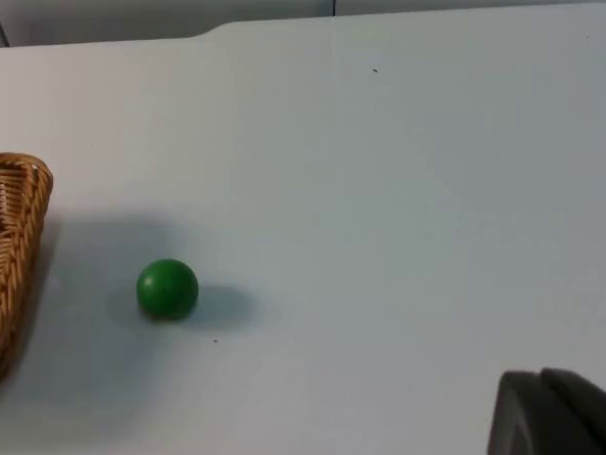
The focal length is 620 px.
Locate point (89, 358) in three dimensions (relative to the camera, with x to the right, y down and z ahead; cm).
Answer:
(-15.2, 9.4, 44.5)

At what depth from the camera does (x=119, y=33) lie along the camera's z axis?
2.588 feet

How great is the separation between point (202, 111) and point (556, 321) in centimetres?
38.6

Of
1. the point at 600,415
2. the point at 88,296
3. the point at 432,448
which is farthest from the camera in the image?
the point at 88,296

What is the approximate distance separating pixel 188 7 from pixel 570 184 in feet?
1.607

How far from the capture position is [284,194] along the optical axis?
1.826 feet

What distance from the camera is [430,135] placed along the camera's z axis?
24.04 inches

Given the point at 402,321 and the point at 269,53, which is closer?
the point at 402,321

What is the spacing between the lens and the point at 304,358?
1.454ft

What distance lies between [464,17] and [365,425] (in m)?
0.537

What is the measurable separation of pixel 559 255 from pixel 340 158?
209 millimetres

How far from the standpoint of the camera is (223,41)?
0.725m

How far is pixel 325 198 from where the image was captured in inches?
21.75

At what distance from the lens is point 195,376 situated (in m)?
0.434

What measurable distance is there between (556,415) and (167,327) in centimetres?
39.2

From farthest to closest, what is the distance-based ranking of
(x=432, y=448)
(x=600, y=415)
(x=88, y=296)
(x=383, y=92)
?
1. (x=383, y=92)
2. (x=88, y=296)
3. (x=432, y=448)
4. (x=600, y=415)

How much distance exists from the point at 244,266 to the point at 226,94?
0.767 ft

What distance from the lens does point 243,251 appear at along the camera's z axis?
512 millimetres

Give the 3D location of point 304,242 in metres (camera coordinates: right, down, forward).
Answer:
(0.001, 0.013, 0.518)

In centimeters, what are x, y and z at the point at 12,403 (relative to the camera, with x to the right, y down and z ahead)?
(-19.6, 11.9, 42.2)

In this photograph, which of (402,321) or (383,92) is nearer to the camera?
(402,321)

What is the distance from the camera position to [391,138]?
1.993ft

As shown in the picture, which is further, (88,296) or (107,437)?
(88,296)
